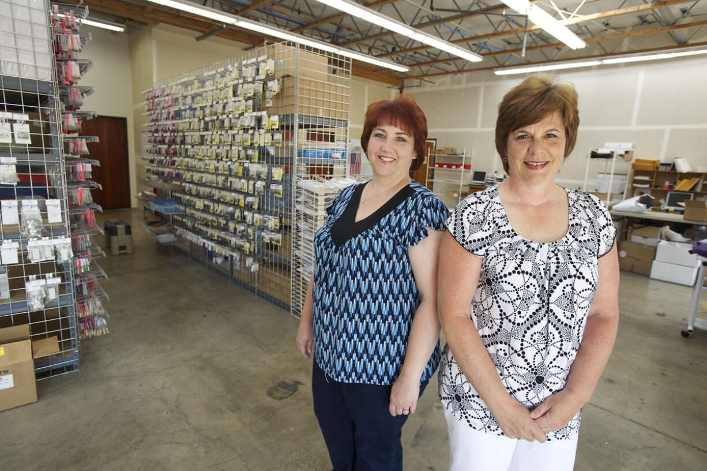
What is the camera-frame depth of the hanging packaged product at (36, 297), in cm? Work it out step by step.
Edges: (34, 279), (37, 310)
Physical size across the view: about 19.4 cm
Apparent size = sqrt((37 - 34)^2 + (310 - 279)^2) = 31 px
Focal length: about 390 px
Distance from the camera = focal length * physical size / apparent size = 390 * 19.4 / 31 = 244.1 cm
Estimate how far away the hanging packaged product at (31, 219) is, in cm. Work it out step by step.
Edges: (31, 199), (31, 238)
Physical size across the view: about 23.6 cm
Apparent size = 238 - 199 = 39 px
Distance from the camera = focal length * physical size / apparent size = 390 * 23.6 / 39 = 236.0 cm
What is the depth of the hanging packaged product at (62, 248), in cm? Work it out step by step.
Edges: (61, 237), (65, 262)
Physical size across the view: about 16.0 cm
Apparent size = sqrt((65 - 61)^2 + (262 - 237)^2) = 25 px
Distance from the camera = focal length * physical size / apparent size = 390 * 16.0 / 25 = 249.6 cm
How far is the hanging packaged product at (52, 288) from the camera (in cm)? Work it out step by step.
Edges: (50, 273), (50, 303)
Physical size across the view: about 18.6 cm
Apparent size = 303 - 273 = 30 px
Distance from the camera = focal length * physical size / apparent size = 390 * 18.6 / 30 = 241.8 cm
